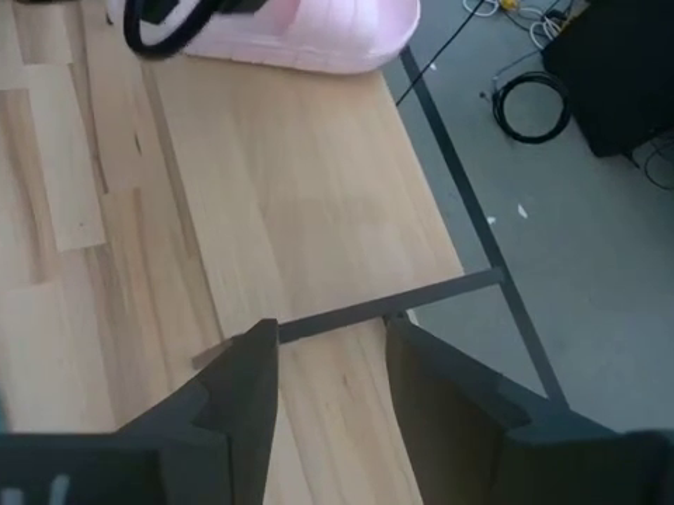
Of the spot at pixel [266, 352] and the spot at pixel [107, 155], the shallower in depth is the spot at pixel [266, 352].
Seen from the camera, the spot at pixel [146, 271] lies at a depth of 40.7cm.
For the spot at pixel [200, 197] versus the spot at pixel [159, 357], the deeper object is the spot at pixel [159, 357].
